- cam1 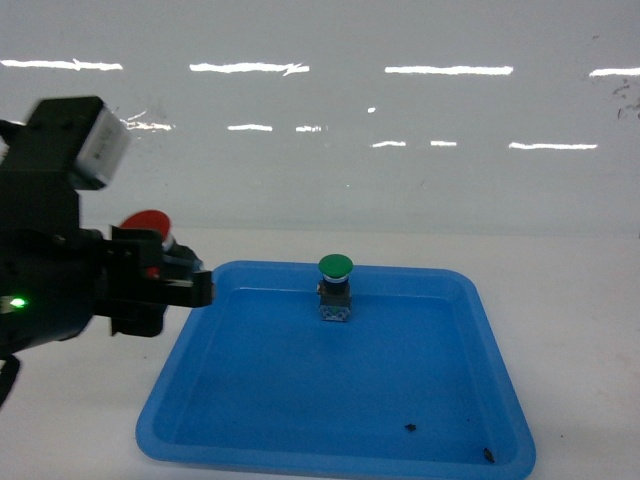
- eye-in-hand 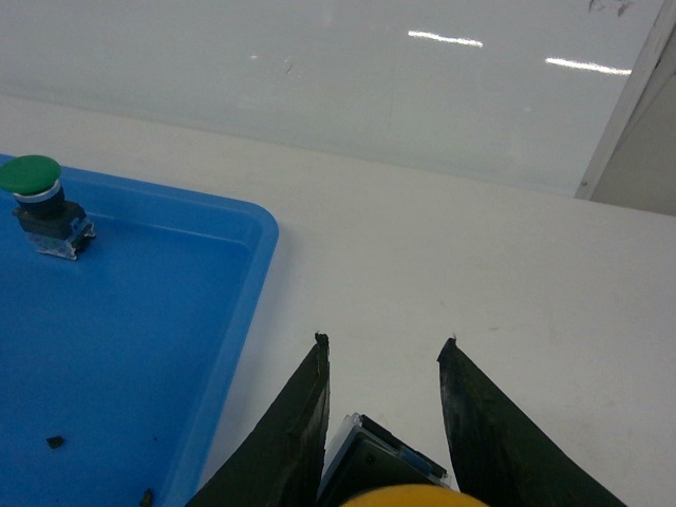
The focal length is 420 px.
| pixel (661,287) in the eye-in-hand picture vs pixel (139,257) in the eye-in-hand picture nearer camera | pixel (139,257) in the eye-in-hand picture |
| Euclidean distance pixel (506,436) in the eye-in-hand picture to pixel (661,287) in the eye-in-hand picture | 448mm |
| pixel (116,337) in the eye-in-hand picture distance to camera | 299mm |
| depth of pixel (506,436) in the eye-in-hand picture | 70mm |
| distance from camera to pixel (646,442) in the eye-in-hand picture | 306mm |
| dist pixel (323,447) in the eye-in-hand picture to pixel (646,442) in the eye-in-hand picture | 324mm |
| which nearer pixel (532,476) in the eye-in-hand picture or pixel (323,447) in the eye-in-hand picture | pixel (532,476) in the eye-in-hand picture |
